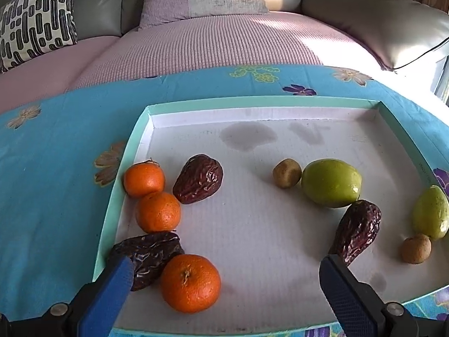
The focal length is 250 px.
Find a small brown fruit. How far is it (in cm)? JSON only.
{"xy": [286, 173], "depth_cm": 20.6}
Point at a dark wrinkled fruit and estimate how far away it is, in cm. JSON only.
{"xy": [201, 175], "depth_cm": 19.7}
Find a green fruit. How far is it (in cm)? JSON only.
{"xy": [329, 182], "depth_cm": 18.3}
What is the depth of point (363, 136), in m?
0.26
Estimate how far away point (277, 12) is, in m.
0.67
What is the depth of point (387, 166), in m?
0.23
